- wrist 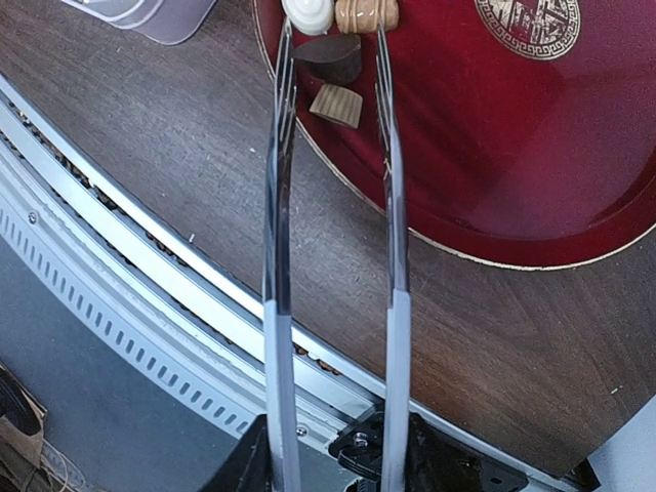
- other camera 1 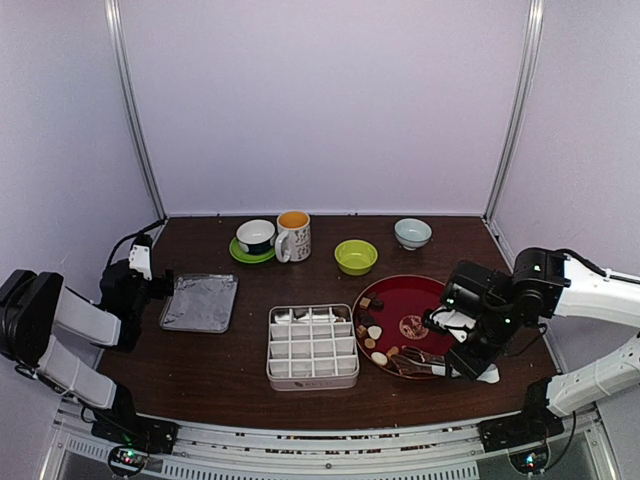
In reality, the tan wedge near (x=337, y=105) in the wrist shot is 2.3 cm wide.
